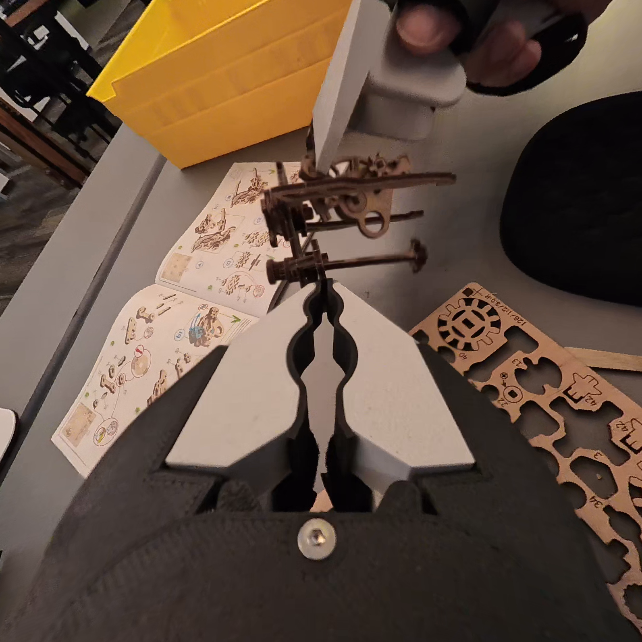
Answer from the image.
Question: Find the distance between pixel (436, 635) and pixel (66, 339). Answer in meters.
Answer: 0.387 m

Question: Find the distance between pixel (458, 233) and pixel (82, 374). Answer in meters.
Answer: 0.326 m

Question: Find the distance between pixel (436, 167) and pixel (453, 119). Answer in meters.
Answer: 0.050 m

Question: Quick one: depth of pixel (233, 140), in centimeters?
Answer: 33.9 cm

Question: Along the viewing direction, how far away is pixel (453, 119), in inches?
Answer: 9.6 in

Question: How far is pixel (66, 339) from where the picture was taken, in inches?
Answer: 12.8 in

